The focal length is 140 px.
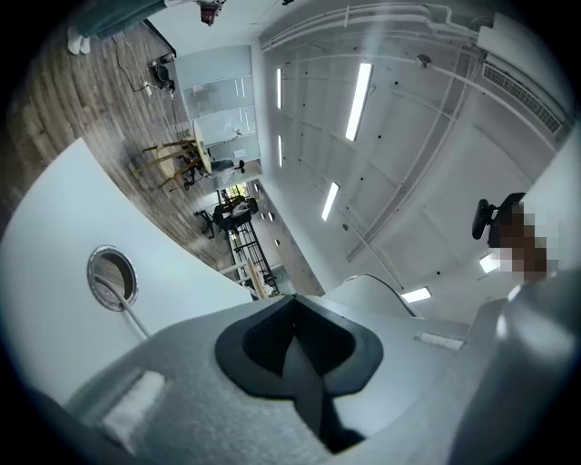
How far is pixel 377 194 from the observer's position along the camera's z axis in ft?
8.015

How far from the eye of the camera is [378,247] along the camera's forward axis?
8.964 feet

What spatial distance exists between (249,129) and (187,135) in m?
2.319

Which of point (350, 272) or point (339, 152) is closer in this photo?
point (339, 152)

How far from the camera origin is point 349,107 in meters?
2.121

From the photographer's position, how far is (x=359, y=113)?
1.378 meters

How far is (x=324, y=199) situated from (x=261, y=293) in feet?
11.993

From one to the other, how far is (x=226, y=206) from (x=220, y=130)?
11.327 feet

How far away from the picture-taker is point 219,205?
7.488ft

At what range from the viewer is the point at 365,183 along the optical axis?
8.637 feet

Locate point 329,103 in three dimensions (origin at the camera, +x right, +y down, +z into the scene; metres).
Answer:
(0.898, -2.922, 2.475)

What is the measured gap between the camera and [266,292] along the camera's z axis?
67.42 inches

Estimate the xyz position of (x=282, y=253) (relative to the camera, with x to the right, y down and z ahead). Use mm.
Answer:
(-364, 1039, 5754)

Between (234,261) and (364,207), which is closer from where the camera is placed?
(364,207)

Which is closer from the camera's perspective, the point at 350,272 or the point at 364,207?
the point at 364,207

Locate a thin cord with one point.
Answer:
[135,319]

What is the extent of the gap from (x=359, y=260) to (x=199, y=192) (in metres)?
4.226

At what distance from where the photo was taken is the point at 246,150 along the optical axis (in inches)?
182.42
